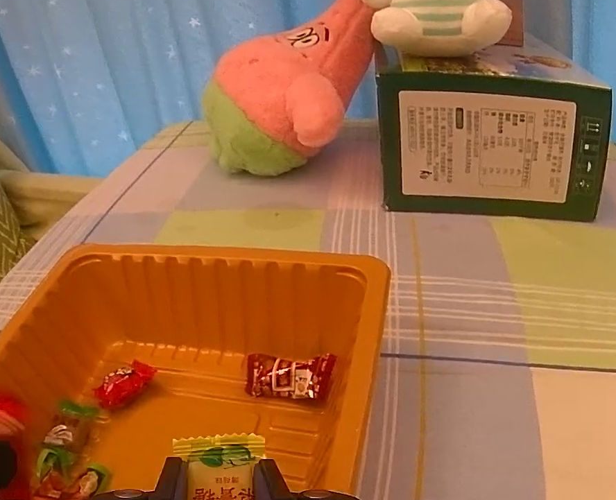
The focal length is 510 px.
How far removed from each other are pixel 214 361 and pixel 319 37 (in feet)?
1.223

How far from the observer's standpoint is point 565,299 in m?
0.355

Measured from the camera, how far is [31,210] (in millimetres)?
1132

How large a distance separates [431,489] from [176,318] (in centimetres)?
19.4

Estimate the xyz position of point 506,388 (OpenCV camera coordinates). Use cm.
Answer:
(12.3, 7.9, 29.4)

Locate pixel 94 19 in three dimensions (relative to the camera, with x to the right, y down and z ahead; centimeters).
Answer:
(-42.2, -51.3, 96.7)

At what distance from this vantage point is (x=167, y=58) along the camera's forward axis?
3.130 ft

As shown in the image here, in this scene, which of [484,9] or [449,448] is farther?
[484,9]

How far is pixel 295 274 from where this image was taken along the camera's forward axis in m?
0.306

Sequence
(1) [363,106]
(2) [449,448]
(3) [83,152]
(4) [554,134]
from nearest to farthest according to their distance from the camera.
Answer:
(2) [449,448], (4) [554,134], (1) [363,106], (3) [83,152]

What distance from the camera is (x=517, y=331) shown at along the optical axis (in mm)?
332

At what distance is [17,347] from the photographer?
0.269m

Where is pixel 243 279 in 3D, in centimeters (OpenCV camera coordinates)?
(-3.9, 1.8, 31.3)

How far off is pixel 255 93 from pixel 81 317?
0.921ft

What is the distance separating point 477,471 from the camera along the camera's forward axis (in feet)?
0.819

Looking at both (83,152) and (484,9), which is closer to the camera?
(484,9)

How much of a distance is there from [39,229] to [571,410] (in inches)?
47.62

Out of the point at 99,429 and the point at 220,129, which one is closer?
the point at 99,429

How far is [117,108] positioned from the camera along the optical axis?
111.5 cm

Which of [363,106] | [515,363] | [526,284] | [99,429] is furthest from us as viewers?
[363,106]

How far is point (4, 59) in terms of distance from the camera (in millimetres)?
1123

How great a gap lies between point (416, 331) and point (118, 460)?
0.675 feet

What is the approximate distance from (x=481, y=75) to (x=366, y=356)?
27.3cm
